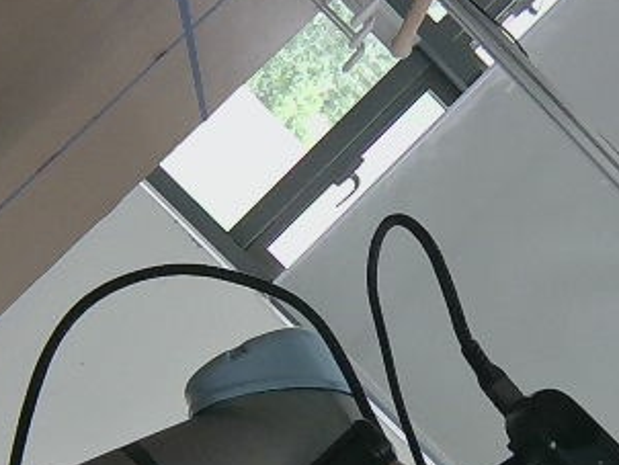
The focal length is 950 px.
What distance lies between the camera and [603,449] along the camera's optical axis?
1.107 ft

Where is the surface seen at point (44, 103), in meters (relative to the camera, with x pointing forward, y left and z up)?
(0.832, 0.219, 0.105)

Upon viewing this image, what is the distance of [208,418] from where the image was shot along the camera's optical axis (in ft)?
1.527

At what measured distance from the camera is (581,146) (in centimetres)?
141.9

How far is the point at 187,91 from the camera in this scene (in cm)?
118.6

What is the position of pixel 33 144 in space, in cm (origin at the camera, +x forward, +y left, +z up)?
(89.1, 24.4, 7.7)

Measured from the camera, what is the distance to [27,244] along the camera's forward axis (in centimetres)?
115.6

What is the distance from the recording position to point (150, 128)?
1177mm

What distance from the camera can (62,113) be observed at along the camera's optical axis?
0.887 metres

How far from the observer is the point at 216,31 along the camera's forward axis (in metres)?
1.072

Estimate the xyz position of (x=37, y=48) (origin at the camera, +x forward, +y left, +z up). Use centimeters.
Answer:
(73.4, 19.6, 13.2)

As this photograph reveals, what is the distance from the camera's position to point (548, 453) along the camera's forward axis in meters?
0.339
